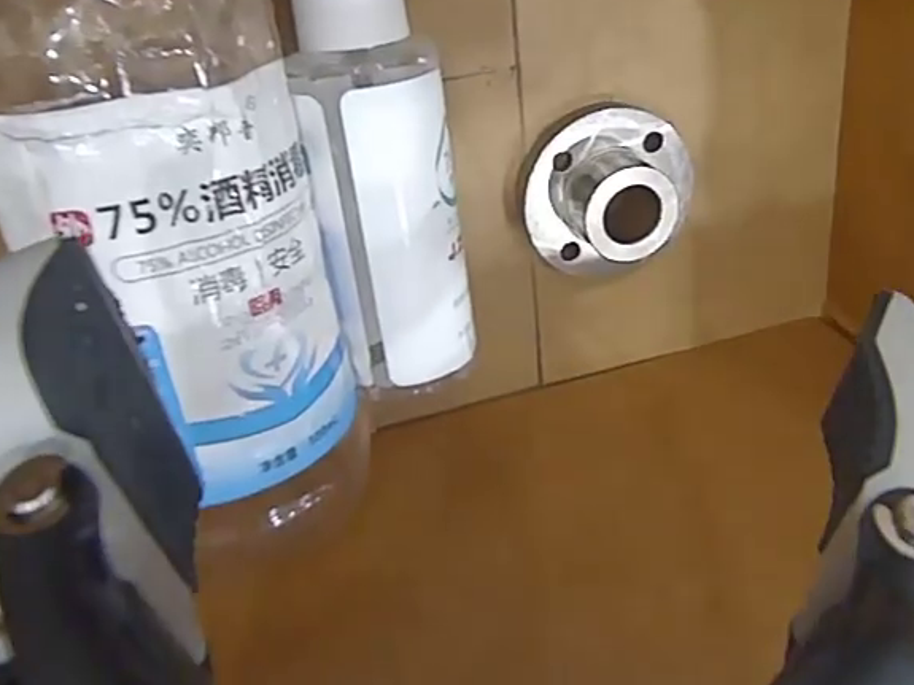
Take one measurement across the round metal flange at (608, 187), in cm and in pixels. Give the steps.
Actual size ≈ 4.8 cm
Opposite edges: (608, 105), (608, 270)
Apparent size = 270 - 105 = 165 px
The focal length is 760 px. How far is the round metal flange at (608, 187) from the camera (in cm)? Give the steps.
Depth = focal length · actual size / apparent size = 760 · 4.8 / 165 = 22.1 cm
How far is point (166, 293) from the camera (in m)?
0.15
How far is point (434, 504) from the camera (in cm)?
22.1
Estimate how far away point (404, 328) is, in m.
0.20
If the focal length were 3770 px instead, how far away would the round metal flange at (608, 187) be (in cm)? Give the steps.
Depth = focal length · actual size / apparent size = 3770 · 4.8 / 165 = 109.7 cm
